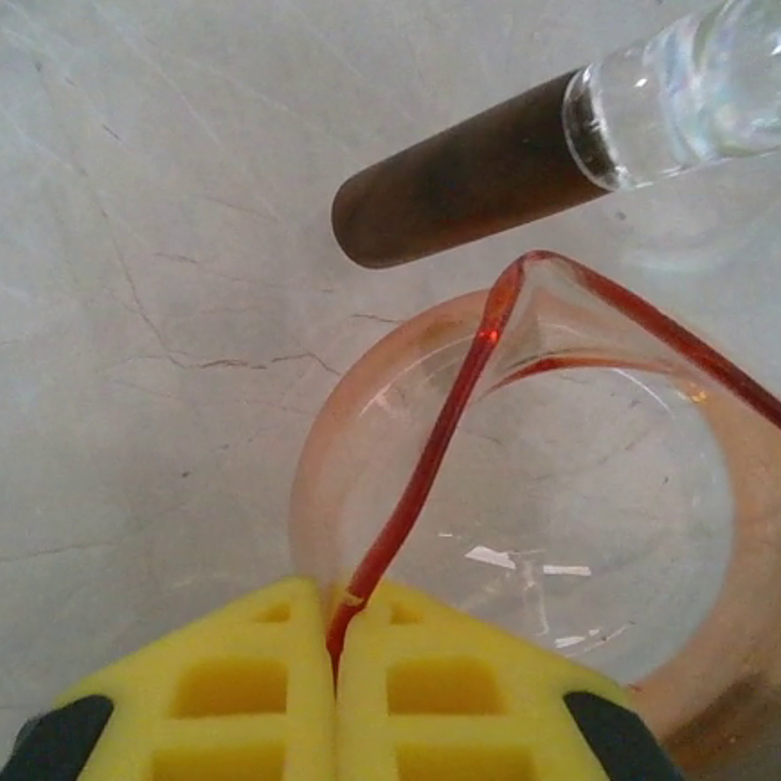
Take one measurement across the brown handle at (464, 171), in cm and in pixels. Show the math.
True span ≈ 2.1 cm
Opposite edges: (448, 128), (488, 234)
Apparent span = √((488 - 448)² + (234 - 128)²) = 113 px
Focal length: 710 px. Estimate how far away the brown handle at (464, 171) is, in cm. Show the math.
Depth = focal length · true span / apparent span = 710 · 2.1 / 113 = 13.2 cm
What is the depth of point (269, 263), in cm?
18.6
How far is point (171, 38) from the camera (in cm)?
18.0
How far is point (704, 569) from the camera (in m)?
0.208
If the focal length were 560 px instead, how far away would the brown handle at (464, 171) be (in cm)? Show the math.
Depth = focal length · true span / apparent span = 560 · 2.1 / 113 = 10.4 cm
